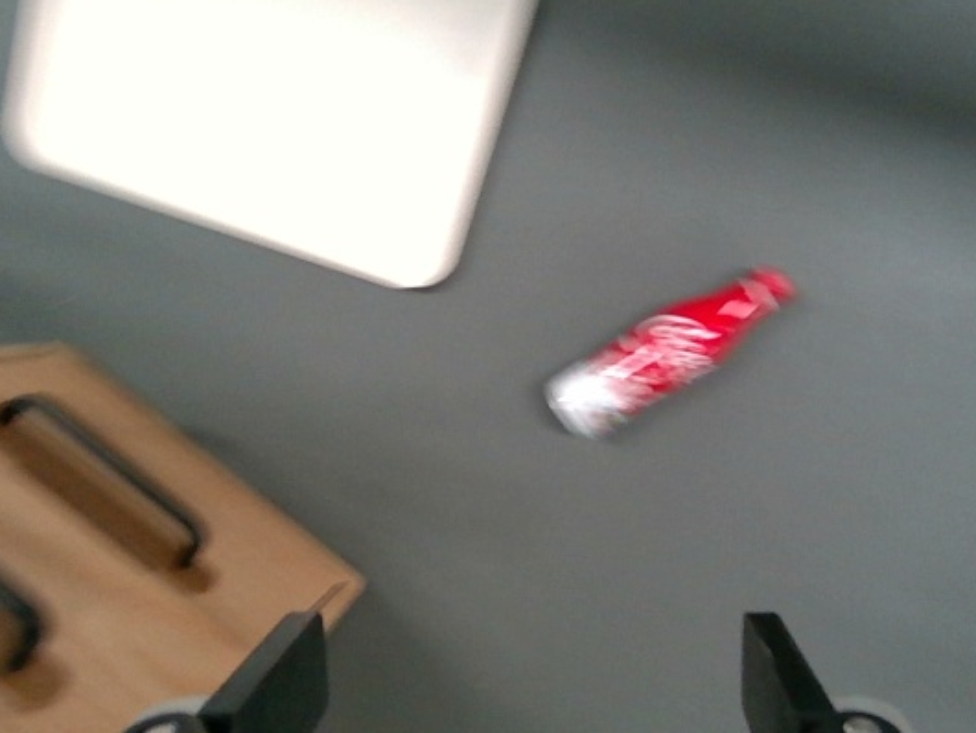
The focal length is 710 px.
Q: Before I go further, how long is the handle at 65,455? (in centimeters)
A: 16.2 cm
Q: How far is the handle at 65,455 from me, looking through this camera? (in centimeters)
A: 47.7 cm
